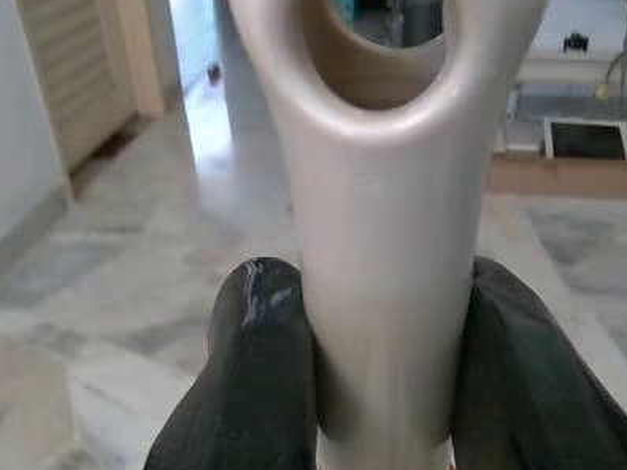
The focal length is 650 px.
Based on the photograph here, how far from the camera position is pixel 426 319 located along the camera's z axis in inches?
2.92

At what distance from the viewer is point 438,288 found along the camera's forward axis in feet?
0.236

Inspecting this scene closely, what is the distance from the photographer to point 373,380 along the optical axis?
0.080m

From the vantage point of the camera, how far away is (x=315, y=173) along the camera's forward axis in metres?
0.066

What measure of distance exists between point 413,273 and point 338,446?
0.112 feet

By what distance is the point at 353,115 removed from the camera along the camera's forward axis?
6.2 cm

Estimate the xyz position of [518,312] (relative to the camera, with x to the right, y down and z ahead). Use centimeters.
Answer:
(2.6, 1.0, 8.0)

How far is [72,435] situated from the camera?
1040mm

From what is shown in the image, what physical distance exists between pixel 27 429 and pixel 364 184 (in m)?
1.148

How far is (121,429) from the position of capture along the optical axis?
104.8 cm

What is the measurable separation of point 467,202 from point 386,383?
0.026 meters

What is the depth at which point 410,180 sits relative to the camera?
0.063 m

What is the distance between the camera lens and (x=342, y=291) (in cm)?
7.3

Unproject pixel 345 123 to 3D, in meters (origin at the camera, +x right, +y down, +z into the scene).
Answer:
(0.003, -0.011, 0.062)

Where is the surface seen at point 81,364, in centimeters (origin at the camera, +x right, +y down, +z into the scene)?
(-42.7, 23.9, 119.4)

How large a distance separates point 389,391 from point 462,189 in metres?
0.029
